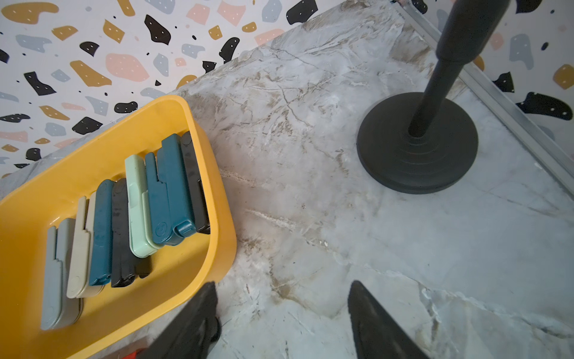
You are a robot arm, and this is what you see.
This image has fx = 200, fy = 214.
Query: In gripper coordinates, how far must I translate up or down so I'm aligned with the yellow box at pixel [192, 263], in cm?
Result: down: 11.2
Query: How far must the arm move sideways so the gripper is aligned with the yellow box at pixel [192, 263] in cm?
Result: left: 11.4
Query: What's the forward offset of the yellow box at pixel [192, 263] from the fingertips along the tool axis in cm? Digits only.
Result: 11.6
